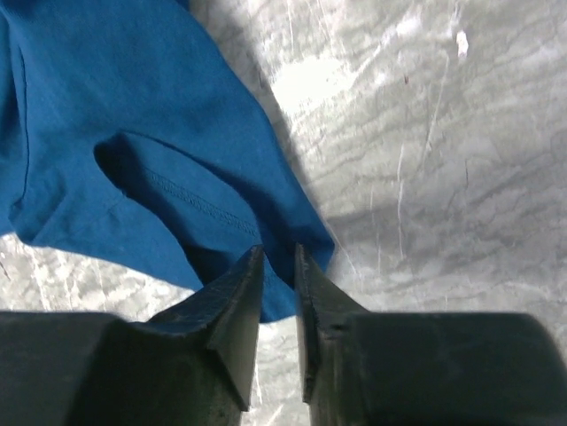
Estimate depth: the surface at 482,86. Measure in centimeters. A rough figure will do. Tell me briefly.
From where the picture was taken, the surface at 482,86 is about 12cm away.
Estimate the camera's range to the surface at 282,309. Measure in centimeters. A rough figure will do. Tell me briefly.
In camera coordinates, the surface at 282,309 has a depth of 18cm.
How far apart, point to point, are the surface at 87,85 and the surface at 287,83? Measure in centimeters. A rough figure will do. Tell me briefly.
The estimated distance from the surface at 287,83 to the surface at 87,85 is 8cm.
